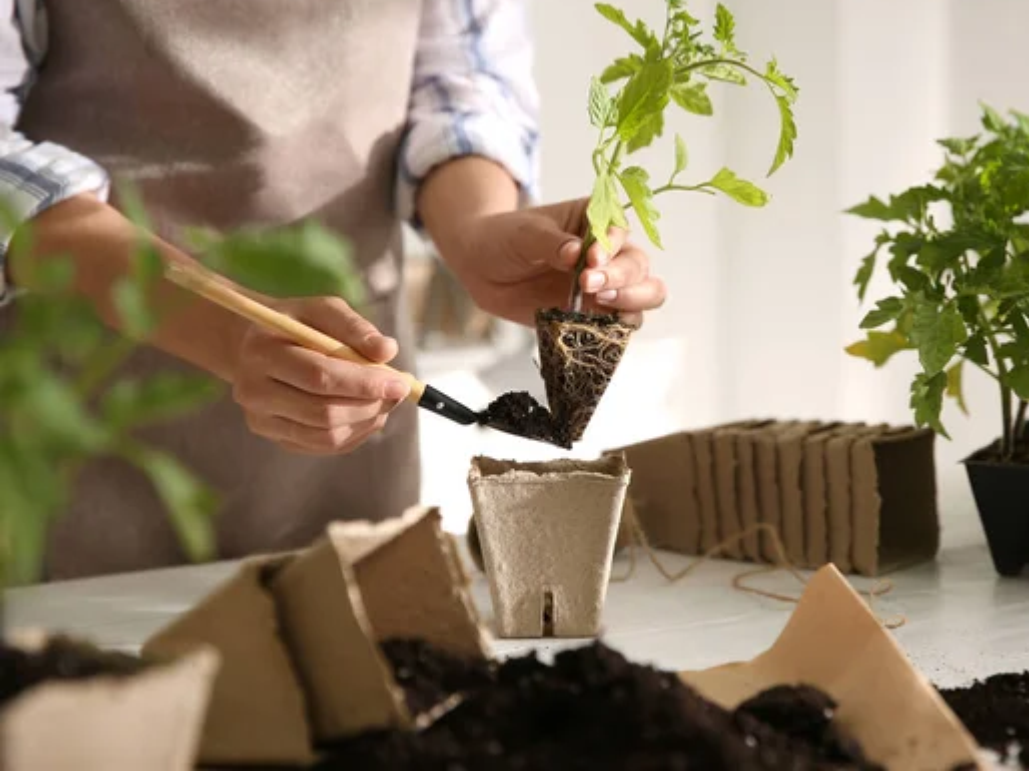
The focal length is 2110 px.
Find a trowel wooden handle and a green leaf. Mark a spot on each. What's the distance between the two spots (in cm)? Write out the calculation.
Trowel wooden handle: pixel (277, 321), depth ~ 101.7 cm
Green leaf: pixel (289, 263), depth ~ 68.1 cm
Difference in the image plane ~ 5.6 cm
Depth difference = 101.7 - 68.1 = 33.6 cm
Distance = sqrt(difference in the image plane**2 + depth difference**2) = sqrt(5.6**2 + 33.6**2) = 34.1 cm
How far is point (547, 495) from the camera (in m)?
1.059
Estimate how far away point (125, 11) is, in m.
1.260
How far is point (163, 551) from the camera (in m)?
1.313
